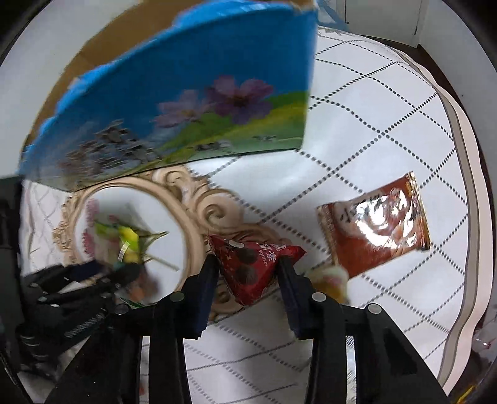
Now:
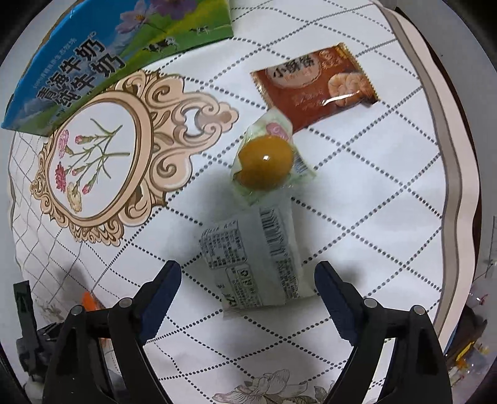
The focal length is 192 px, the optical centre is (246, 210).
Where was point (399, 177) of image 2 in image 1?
[424, 310]
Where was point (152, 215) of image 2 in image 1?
hidden
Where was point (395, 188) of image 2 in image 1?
[417, 320]
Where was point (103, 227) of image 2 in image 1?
hidden
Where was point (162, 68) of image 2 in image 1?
[212, 175]
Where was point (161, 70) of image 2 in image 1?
[211, 178]
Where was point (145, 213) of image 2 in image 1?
hidden
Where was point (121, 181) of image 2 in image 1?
[168, 289]
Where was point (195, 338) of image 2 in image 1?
out of view
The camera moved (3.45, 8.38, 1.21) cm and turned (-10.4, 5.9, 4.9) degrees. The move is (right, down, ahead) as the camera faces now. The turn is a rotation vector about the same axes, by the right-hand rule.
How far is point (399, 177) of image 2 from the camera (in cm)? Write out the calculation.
Same point in image 1: (424, 310)
Lens distortion: too large to triangulate
Estimated depth ≈ 11.7 cm
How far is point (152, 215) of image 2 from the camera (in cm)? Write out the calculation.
Same point in image 1: hidden, so can't triangulate
Estimated depth ≈ 16.2 cm
